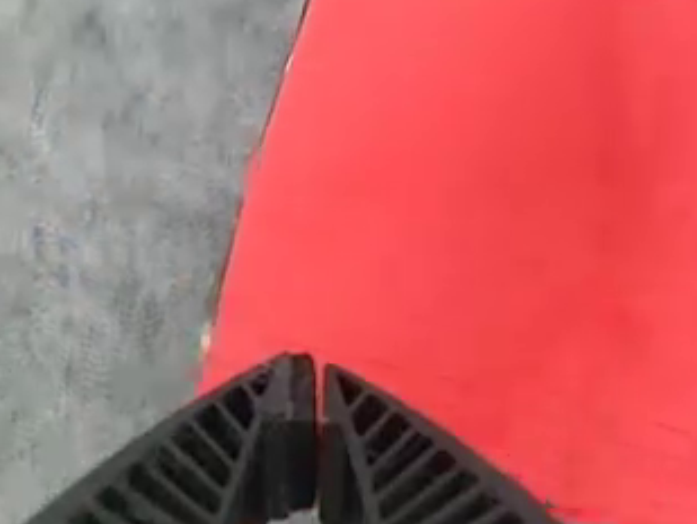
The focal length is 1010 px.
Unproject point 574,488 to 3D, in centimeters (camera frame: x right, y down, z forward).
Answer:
(5.8, 5.9, 26.4)

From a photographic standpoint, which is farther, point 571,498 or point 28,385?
point 28,385

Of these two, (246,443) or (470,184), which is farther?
(470,184)

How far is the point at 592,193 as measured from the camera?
0.876ft

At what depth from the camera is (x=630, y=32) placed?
0.268m

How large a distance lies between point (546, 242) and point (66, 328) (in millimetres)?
142

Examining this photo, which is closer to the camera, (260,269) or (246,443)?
(246,443)

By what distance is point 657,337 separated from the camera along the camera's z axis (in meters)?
0.265

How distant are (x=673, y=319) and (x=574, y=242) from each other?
33mm

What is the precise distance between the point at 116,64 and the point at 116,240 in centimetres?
5.4

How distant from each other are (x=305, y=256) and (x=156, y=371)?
79 millimetres

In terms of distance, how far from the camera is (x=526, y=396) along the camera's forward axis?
264mm

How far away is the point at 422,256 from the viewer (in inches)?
10.14

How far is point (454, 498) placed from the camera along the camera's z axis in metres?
0.109

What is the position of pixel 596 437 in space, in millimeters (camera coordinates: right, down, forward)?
(65, 45, 265)

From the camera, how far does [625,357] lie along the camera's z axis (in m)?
0.266

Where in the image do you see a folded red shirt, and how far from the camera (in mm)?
[546, 177], 265 mm

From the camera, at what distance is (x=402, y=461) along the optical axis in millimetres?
115
